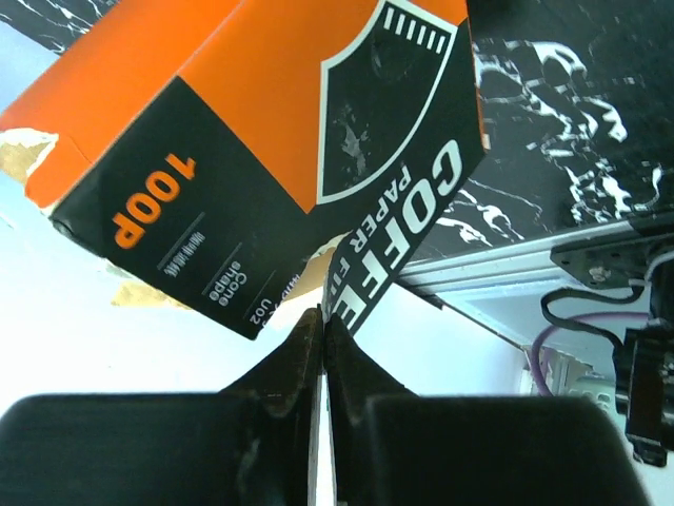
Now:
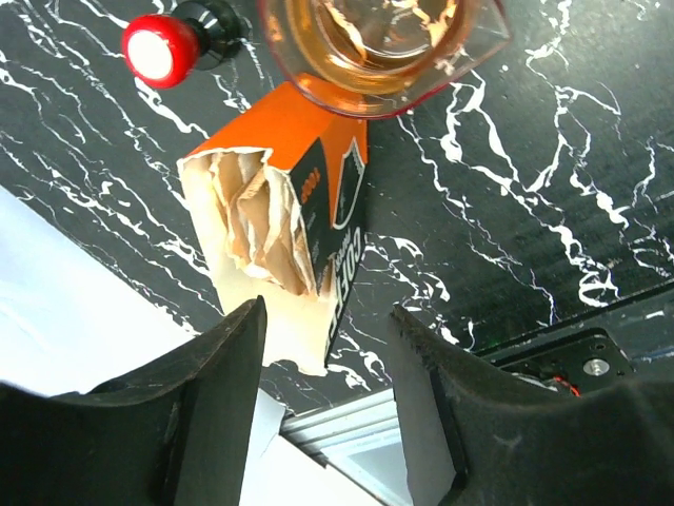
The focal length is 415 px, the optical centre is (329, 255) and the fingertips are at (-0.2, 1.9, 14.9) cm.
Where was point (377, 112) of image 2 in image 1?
out of view
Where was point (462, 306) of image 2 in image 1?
[648, 146]
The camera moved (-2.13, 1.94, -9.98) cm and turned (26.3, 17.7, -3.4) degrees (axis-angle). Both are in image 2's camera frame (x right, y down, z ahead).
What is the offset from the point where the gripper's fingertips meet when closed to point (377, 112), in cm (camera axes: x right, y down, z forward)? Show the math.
In image 1: out of view, so can't triangulate
Depth by eye ≈ 16.2 cm
Right of the camera = (x - centre x) × depth / focal length = (377 - 329) × 16.2 / 415 = 1.9 cm
Down from the camera = (y - centre y) × depth / focal length = (112 - 255) × 16.2 / 415 = -5.6 cm
Offset = (right, down, depth) - fingertips = (1.9, -5.6, 16.2) - (-0.2, 1.9, 14.9) = (2.1, -7.5, 1.3) cm
If I closed now, would that point be between the fingertips? no
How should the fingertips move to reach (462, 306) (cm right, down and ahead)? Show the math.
In image 1: (648, 146)
Lens distortion: small
Without the rotation = (648, 146) rotated by (-26.3, -17.7, 3.4) degrees = (477, 356)
Shift in y = 356 - 306 = 50 px
Pixels from centre = 356 - 255 = 101 px
Depth = (focal length × move down - pixels from centre × move ahead) / shift = (415 × 1.94 - 101 × (-9.98)) / 50 = (805.1 - (-1007.98)) / 50 = 1813.08 / 50 = 36.3 cm
Right of the camera ≈ 11.8 cm
Down from the camera ≈ 4.4 cm
Offset = (right, down, depth) - fingertips = (11.8, 4.4, 36.3) - (-0.2, 1.9, 14.9) = (12.0, 2.5, 21.4) cm
If I closed now, would that point be between the fingertips? no
